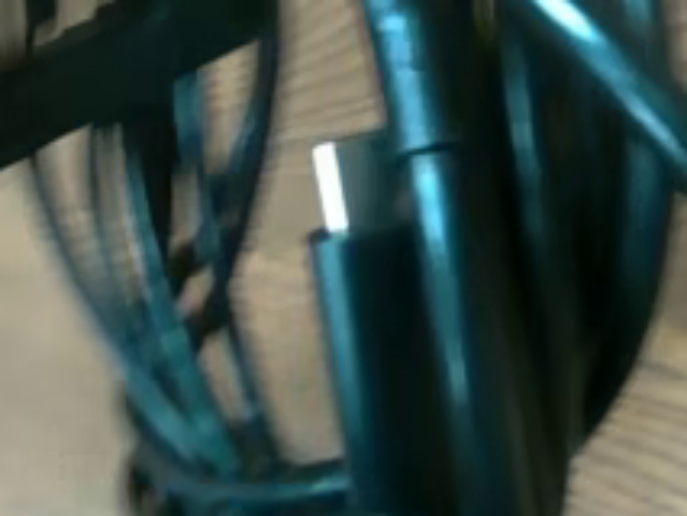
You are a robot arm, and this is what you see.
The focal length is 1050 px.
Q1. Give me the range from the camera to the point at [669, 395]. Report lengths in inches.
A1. 11.5in

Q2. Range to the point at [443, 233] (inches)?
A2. 3.6in

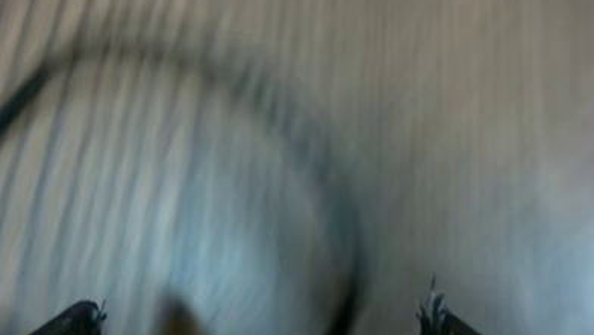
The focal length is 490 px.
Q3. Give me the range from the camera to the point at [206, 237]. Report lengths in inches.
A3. 5.0in

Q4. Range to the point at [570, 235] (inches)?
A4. 5.0in

